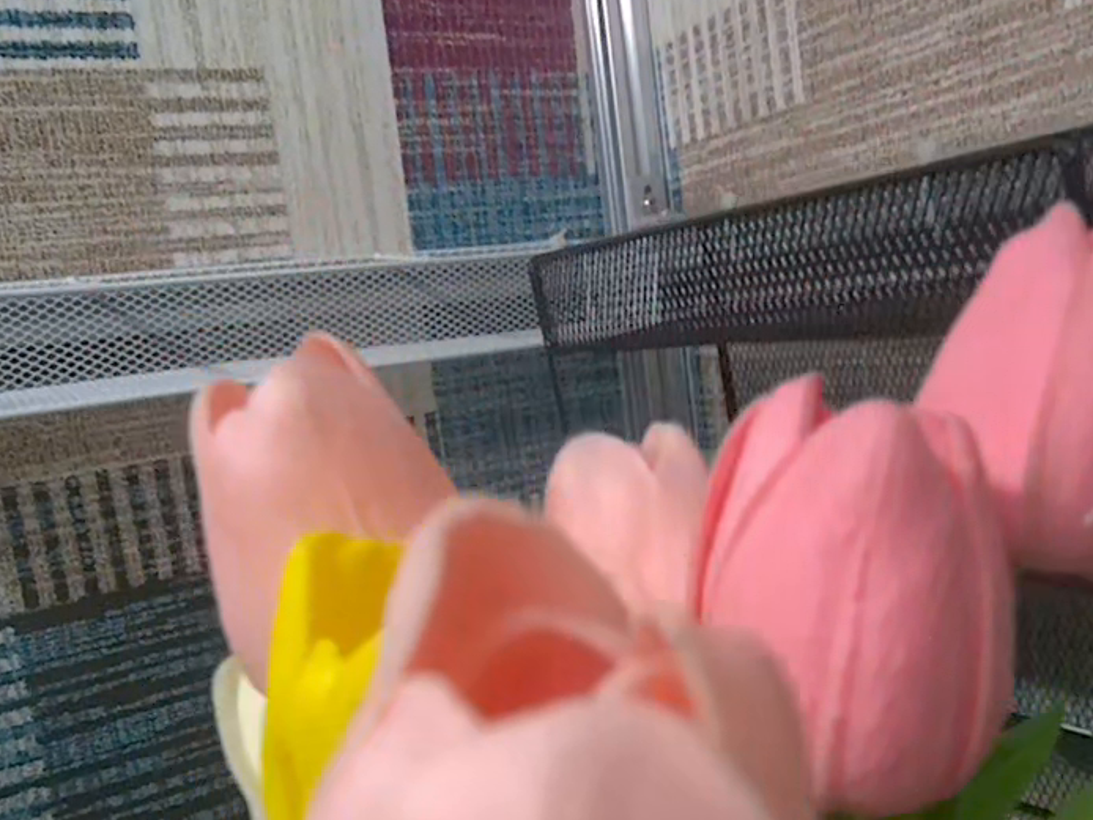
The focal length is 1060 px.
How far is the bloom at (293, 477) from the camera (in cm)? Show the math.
Physical span: about 2.9 cm
Endpoints: (211, 568), (380, 384)
Span in pixels = sqrt((380 - 211)^2 + (568 - 384)^2) = 250 px
Distance = focal length * physical span / span in pixels = 1060 * 2.9 / 250 = 12.3 cm
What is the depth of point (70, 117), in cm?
54.8
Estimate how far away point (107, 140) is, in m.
0.559
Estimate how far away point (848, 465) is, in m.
0.107
